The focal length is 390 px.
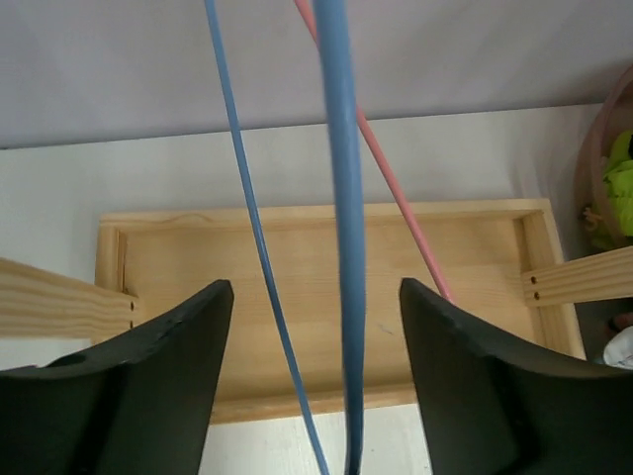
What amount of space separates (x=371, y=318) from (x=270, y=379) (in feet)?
0.480

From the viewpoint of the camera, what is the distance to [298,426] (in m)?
0.460

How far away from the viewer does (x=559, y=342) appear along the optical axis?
0.490 meters

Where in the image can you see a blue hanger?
(341,247)

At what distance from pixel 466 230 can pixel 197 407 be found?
501mm

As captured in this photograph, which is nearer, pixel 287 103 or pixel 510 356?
pixel 510 356

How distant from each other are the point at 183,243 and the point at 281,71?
0.788ft

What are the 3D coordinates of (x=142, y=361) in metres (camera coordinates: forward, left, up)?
(0.075, 0.034, -0.024)

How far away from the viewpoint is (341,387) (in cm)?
46.9

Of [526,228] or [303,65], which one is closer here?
[303,65]

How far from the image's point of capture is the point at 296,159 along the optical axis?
0.542 metres

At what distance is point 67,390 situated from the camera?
2.06 inches

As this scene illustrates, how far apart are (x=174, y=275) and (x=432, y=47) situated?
41.1 cm

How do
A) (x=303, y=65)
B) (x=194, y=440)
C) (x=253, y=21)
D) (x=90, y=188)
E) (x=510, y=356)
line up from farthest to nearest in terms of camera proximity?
(x=90, y=188) → (x=303, y=65) → (x=253, y=21) → (x=194, y=440) → (x=510, y=356)

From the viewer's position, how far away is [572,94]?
601mm

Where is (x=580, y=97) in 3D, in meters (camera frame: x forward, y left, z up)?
(0.618, -0.421, 0.231)

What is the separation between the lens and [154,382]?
7.9 cm

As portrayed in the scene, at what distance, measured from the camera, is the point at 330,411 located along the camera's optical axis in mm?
446
